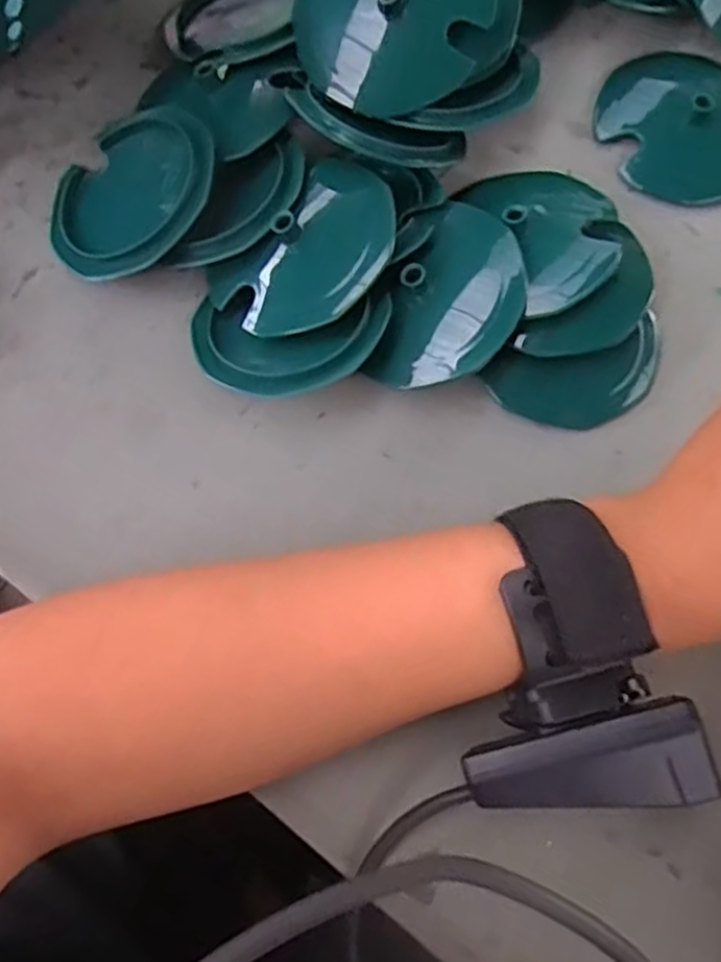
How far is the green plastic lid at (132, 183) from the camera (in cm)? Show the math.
Edge pixels: (203, 124), (67, 266)
True size: about 7.9 cm
Size in the image = sqrt((203 - 67)^2 + (266 - 124)^2) = 197 px
Focal length: about 740 px
Depth = focal length * true size / size in the image = 740 * 7.9 / 197 = 29.7 cm
